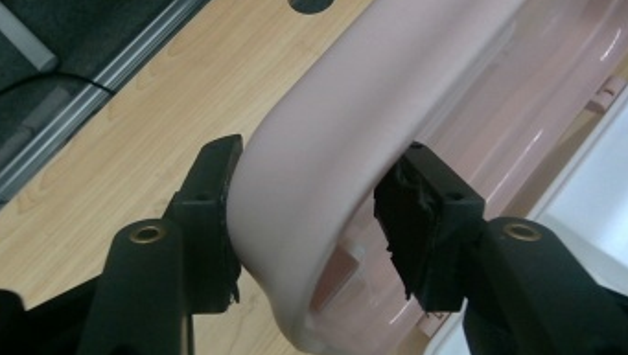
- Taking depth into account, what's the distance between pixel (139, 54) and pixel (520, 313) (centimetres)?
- 136.1 cm
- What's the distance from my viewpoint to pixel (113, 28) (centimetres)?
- 125.6 cm
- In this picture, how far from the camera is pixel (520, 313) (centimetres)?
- 6.2 cm
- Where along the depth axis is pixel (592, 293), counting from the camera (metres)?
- 0.063 m
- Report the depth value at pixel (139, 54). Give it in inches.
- 48.1 in
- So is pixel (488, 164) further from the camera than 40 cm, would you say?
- no
